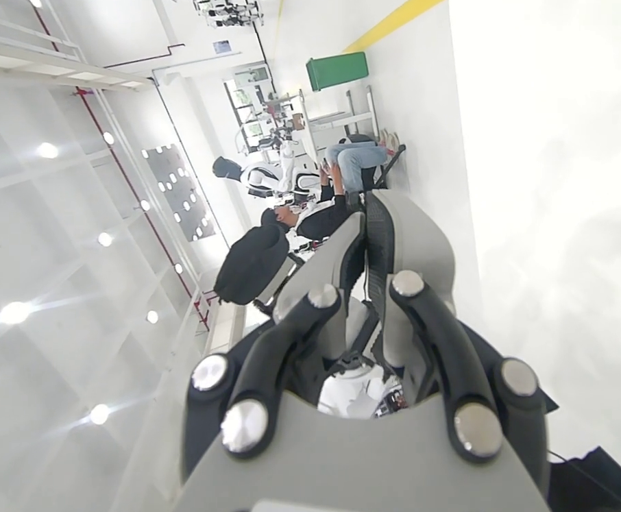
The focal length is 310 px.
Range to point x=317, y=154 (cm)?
271 centimetres
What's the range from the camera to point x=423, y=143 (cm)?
182 centimetres
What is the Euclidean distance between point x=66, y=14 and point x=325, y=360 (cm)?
828 centimetres
